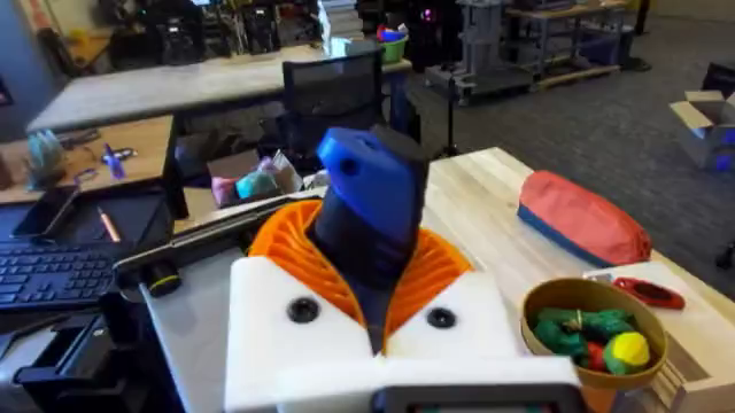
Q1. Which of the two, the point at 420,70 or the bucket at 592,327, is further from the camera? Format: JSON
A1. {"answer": "point at 420,70"}

